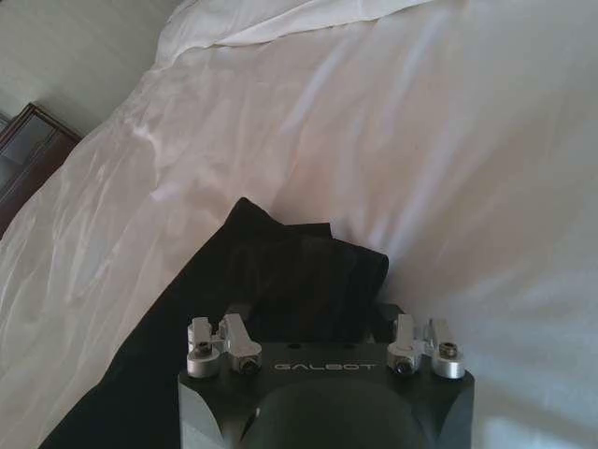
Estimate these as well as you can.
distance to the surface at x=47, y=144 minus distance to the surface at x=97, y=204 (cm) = 193
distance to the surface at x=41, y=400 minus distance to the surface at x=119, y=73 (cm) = -271
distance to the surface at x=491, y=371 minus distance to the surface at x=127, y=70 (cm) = -295
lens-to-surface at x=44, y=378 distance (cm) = 38
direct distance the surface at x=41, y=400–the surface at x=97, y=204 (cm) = 36
